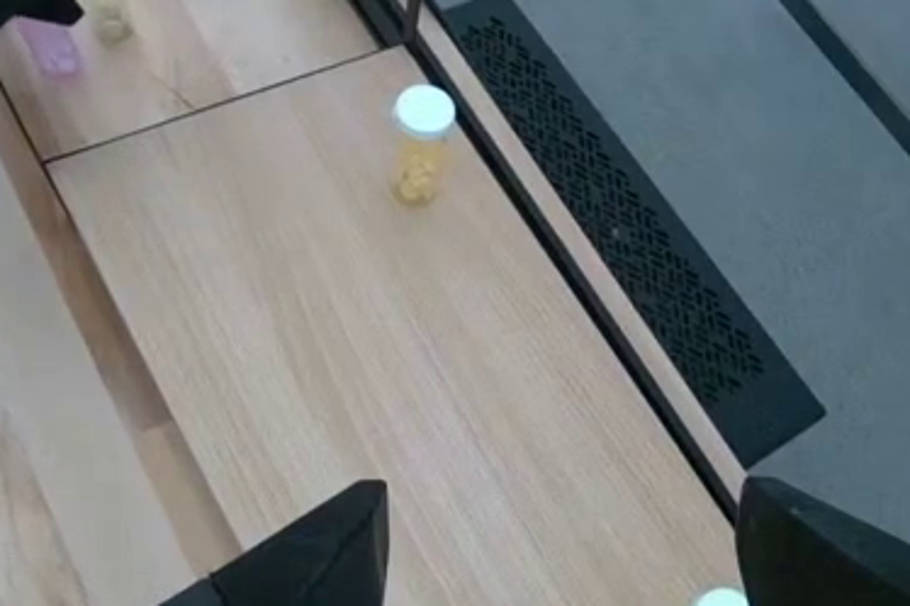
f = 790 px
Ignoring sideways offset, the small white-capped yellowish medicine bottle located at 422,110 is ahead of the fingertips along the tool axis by 11.0 inches.
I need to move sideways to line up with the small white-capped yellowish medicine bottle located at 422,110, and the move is 1.7 inches to the left.
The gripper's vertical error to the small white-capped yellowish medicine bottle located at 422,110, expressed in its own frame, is 1.7 inches up.
